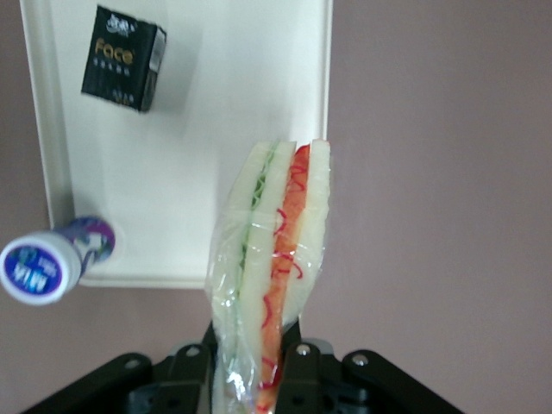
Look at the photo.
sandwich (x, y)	(272, 260)
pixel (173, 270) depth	345 millimeters
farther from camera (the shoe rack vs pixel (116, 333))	Can't see any shoe rack
